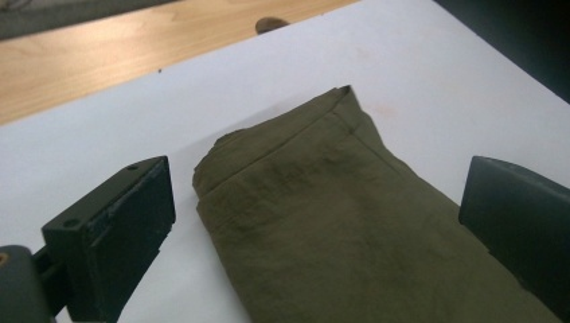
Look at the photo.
The spot at pixel (x=408, y=268) is at a depth of 17.0 centimeters.
Measured from the camera, the spot at pixel (x=108, y=63) is 25.8 centimeters away.
The estimated depth of the spot at pixel (x=27, y=109) from the camera is 21.9 centimeters.
